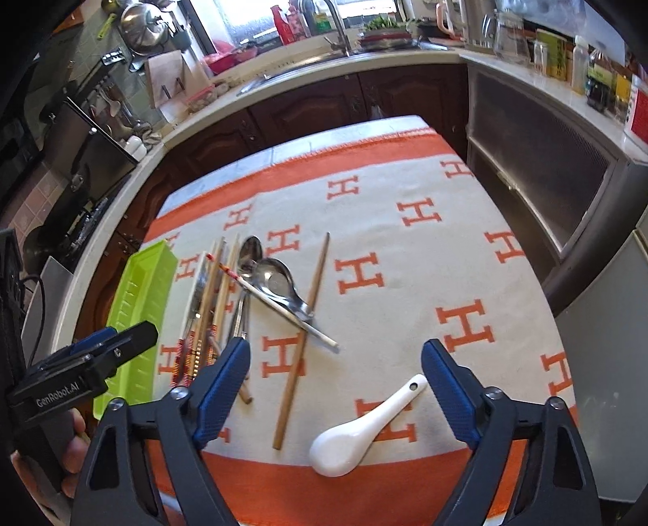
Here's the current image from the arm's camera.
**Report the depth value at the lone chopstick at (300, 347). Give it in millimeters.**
The camera is separated from the lone chopstick at (300, 347) by 228 mm.

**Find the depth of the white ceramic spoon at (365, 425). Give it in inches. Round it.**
From the viewpoint of this photo, the white ceramic spoon at (365, 425) is 6 in away.

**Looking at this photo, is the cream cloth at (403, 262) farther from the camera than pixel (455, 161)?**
No

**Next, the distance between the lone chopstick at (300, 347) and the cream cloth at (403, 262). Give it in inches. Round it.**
The real-world distance between the lone chopstick at (300, 347) and the cream cloth at (403, 262) is approximately 5 in.

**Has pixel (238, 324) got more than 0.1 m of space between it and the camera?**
Yes

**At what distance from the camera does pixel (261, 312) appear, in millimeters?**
The camera sees pixel (261, 312) at a depth of 264 mm.

